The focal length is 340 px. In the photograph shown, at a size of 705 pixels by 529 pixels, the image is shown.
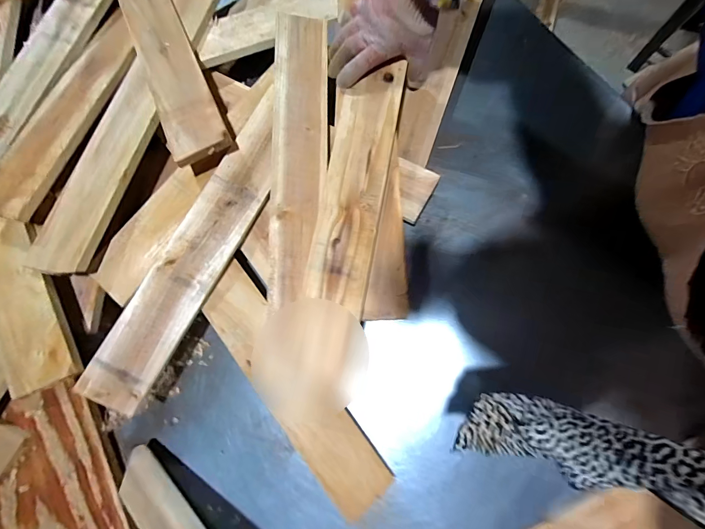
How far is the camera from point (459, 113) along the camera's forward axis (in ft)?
1.810

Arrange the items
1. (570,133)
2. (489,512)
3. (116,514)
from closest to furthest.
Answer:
(489,512) < (116,514) < (570,133)

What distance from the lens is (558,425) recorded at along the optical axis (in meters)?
0.267

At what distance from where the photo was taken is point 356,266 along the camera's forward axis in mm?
429

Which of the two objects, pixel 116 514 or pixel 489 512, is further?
pixel 116 514

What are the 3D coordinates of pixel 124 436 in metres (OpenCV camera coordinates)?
(-0.332, 0.250, 0.489)

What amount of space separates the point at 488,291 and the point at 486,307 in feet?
0.079

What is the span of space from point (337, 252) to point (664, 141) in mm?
318

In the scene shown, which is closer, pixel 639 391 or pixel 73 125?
pixel 639 391

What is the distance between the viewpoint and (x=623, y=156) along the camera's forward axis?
1.635 ft

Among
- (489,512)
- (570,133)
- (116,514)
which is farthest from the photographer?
(570,133)

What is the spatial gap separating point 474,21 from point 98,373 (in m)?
0.774

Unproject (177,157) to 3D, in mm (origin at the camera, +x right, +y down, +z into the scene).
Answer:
(-238, -145, 455)

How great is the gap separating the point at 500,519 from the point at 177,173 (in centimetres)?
63.8

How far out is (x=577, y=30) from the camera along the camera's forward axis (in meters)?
1.364

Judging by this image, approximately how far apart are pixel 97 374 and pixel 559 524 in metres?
0.592

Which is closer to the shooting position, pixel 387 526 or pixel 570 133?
pixel 387 526

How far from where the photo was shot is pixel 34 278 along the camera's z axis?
17.39 inches

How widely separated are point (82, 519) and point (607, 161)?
2.950 ft

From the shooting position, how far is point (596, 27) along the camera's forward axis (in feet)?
4.415

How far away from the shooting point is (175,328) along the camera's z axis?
0.452 m

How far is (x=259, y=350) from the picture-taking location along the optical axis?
45.7 centimetres

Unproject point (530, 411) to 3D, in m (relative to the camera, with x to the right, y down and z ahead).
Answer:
(0.158, 0.130, 0.298)
